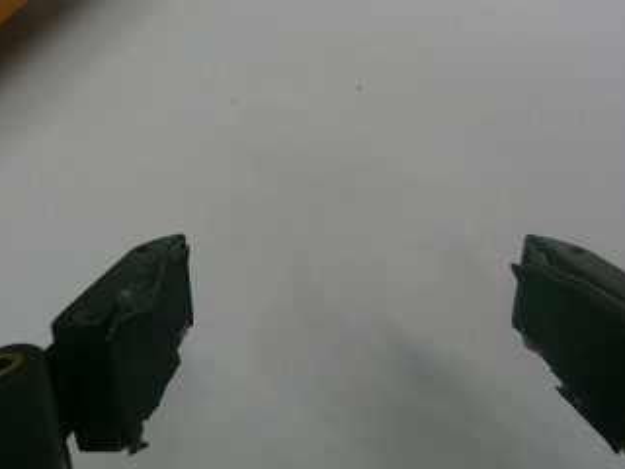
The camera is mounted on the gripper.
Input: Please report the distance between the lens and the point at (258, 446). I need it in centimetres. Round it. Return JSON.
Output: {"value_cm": 11}
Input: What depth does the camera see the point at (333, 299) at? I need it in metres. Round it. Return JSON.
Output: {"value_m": 0.14}
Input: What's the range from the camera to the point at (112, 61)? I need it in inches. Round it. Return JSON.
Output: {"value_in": 8}
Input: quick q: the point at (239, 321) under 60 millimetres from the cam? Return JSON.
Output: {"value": false}
